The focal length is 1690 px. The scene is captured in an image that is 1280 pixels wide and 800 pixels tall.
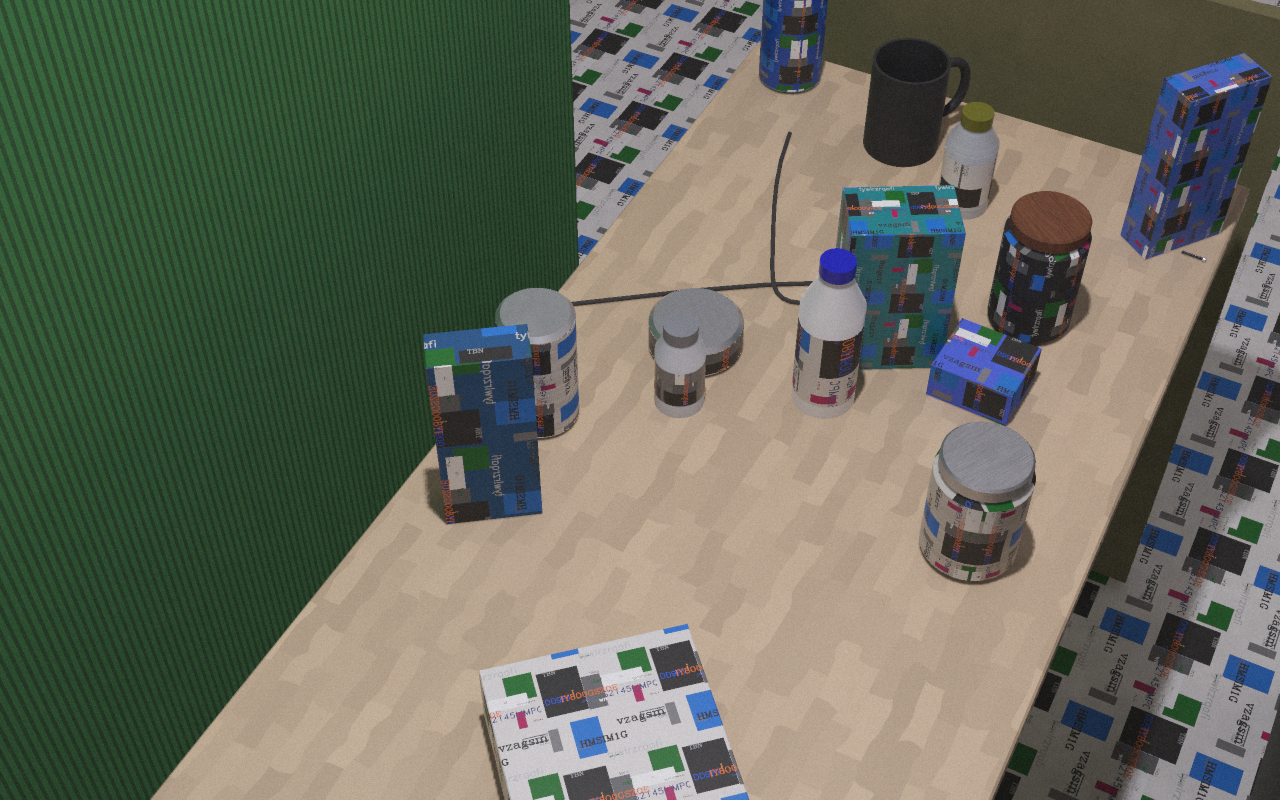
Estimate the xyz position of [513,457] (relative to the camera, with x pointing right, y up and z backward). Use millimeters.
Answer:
(-100, -46, -1334)

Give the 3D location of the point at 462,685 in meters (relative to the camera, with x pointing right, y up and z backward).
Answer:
(-0.135, -0.216, -1.278)

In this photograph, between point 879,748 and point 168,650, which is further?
point 168,650

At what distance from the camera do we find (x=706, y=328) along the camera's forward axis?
1489 millimetres

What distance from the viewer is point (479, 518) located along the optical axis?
1.38m

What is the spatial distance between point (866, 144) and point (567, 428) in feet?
1.58

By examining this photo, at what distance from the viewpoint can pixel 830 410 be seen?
1456mm

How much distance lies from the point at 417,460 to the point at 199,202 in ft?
2.07

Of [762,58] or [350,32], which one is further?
[762,58]

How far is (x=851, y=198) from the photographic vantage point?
1417 mm

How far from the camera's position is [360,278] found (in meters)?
1.73

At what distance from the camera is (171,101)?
135.4 cm

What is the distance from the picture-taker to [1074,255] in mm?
1449

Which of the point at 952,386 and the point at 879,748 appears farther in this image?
the point at 952,386

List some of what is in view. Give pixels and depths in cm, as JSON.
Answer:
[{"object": "jar", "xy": [977, 501], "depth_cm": 127.4}]

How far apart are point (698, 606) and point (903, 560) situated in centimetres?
17.2

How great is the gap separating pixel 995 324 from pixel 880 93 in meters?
0.27

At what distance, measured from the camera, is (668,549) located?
4.483 ft
